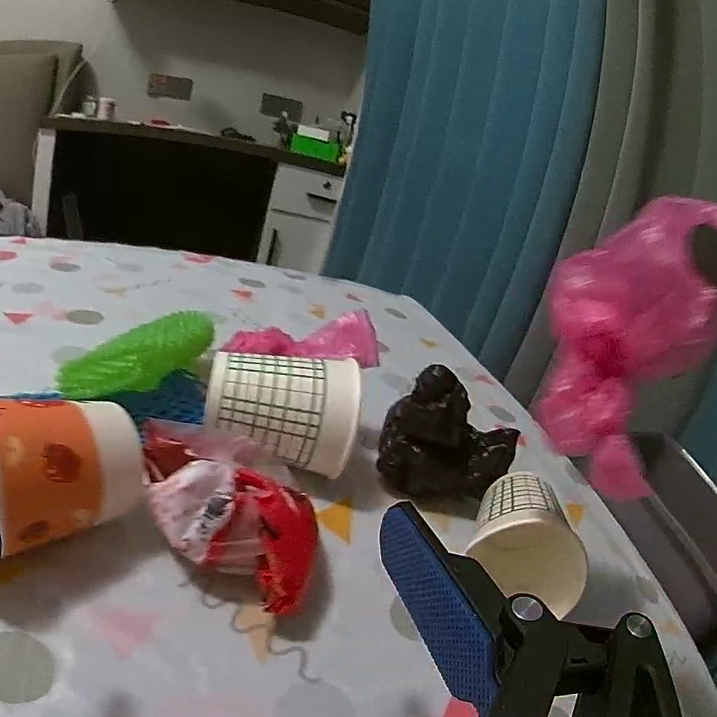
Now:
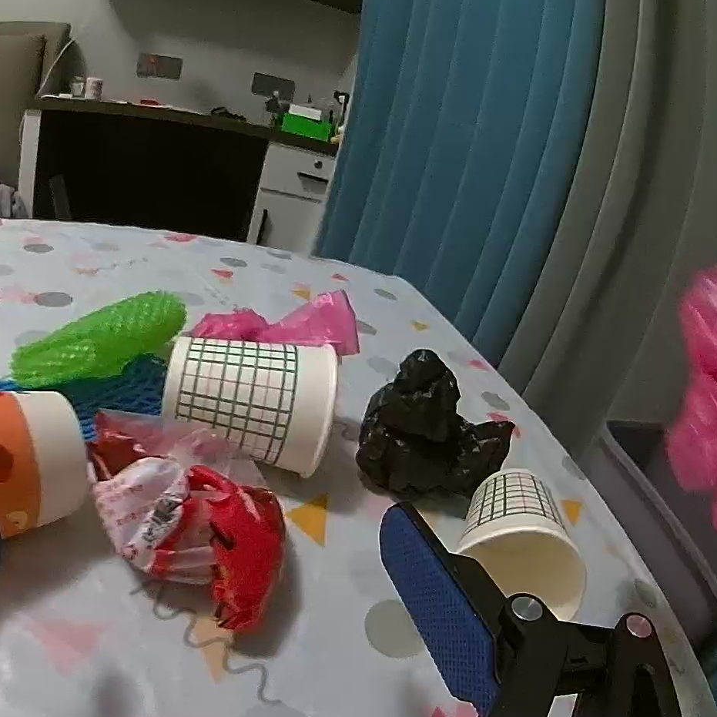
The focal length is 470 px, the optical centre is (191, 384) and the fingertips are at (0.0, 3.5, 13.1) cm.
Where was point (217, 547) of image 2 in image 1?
[265, 538]
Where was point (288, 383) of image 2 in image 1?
[318, 393]
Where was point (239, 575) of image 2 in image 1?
[284, 563]
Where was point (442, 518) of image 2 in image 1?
[454, 519]
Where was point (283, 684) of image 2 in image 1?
[322, 664]
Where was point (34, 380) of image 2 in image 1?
[79, 392]
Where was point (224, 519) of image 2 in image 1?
[270, 513]
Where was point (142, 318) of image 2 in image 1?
[180, 335]
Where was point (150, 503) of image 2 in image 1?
[201, 501]
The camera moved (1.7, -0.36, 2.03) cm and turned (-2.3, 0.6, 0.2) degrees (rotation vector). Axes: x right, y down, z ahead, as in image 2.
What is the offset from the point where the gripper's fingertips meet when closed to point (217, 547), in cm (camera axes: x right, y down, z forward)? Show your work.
In image 1: (265, 538)
Lens distortion: small
With the camera's turn undone = (265, 538) rotated by (2.3, -0.6, -0.2) degrees = (260, 517)
Shift in x = 260 − 217 = 43 px
Pixels from centre = 260 − 191 = 69 px
Depth = (focal length × move right − pixels from centre × move ahead) ÷ shift = (470 × 1.7 − 69 × 2.03) ÷ 43 = (799 − 140.07) ÷ 43 = 658.93 ÷ 43 = 15.3 cm
Right of the camera ≈ 0.9 cm
Down from the camera ≈ 5.6 cm
From the fingertips = (right, down, depth) − fingertips = (0.9, 5.6, 15.3) − (0.0, 3.5, 13.1) = (0.9, 2.1, 2.2) cm
Is that point where the fingertips would close? no
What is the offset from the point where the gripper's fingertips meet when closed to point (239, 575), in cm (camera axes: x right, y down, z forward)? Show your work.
In image 1: (284, 563)
Lens distortion: too large to triangulate
Depth by eye ≈ 14.5 cm
Right of the camera ≈ 1.6 cm
Down from the camera ≈ 6.3 cm
From the fingertips = (right, down, depth) − fingertips = (1.6, 6.3, 14.5) − (0.0, 3.5, 13.1) = (1.6, 2.8, 1.4) cm
Is that point where the fingertips would close? no
